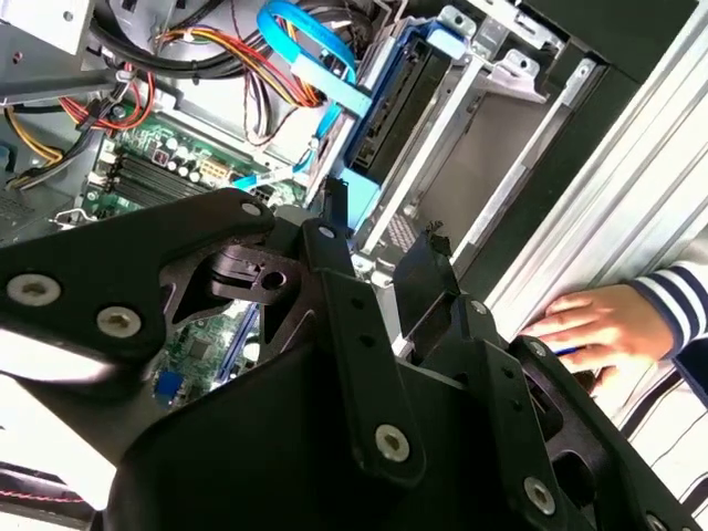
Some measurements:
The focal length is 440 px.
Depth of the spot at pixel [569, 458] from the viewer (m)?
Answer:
Approximately 0.100 metres
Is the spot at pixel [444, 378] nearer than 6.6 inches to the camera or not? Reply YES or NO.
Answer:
YES
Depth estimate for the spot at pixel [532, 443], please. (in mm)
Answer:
Approximately 79 millimetres
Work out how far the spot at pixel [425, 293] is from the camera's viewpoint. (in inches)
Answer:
Approximately 5.3 inches
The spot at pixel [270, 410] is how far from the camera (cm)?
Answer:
Approximately 6.8 centimetres
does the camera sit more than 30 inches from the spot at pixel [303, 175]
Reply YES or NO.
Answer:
NO
